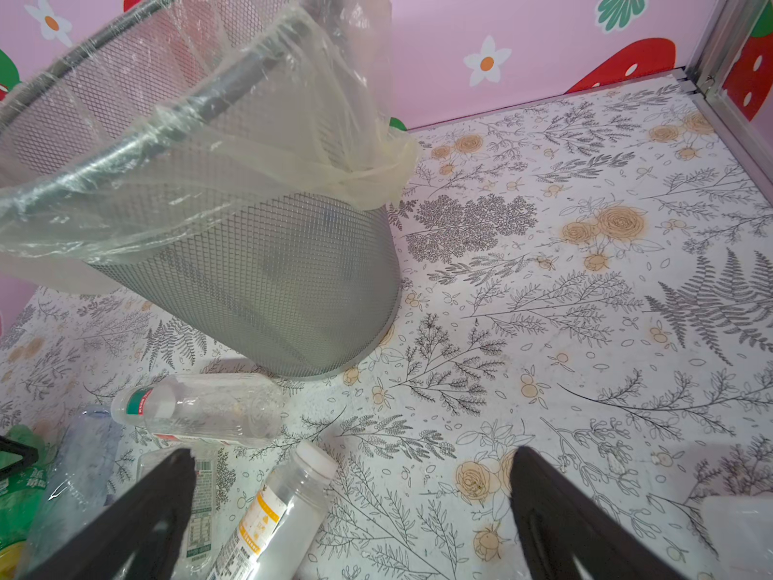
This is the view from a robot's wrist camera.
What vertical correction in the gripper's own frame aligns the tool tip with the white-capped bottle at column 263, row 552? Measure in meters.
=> down by 0.192 m
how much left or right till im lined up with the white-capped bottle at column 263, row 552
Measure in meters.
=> left by 0.069 m
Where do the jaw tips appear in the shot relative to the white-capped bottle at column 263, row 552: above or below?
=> above
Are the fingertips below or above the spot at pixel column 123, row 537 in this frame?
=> above
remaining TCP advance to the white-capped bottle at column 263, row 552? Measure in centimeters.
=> 7.3 cm
